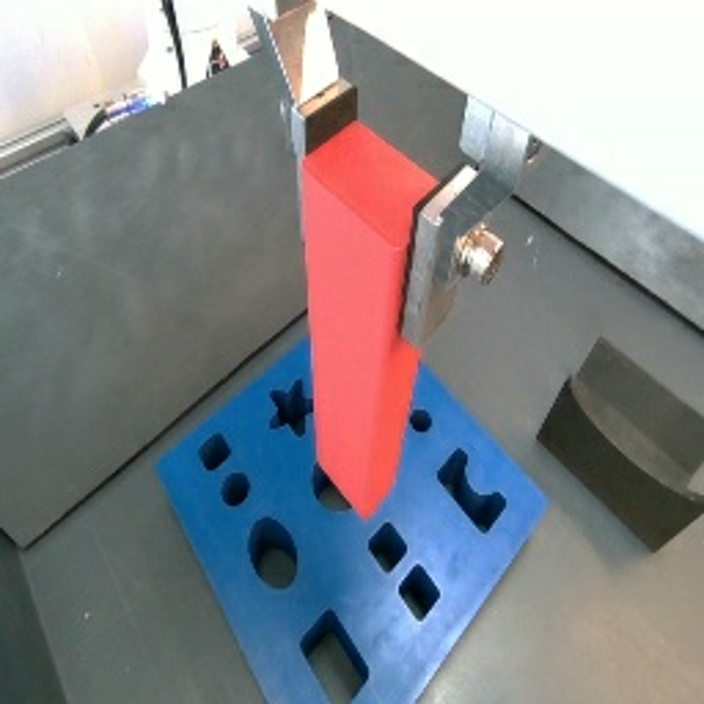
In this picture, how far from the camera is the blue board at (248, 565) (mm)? 317 mm.
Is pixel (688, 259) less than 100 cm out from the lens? Yes.
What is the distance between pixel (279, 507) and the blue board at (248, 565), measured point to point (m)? 0.039 m.
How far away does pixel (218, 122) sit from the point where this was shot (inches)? 16.8 in.
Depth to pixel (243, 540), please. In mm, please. 326 mm.
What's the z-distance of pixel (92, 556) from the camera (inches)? 14.5 in.
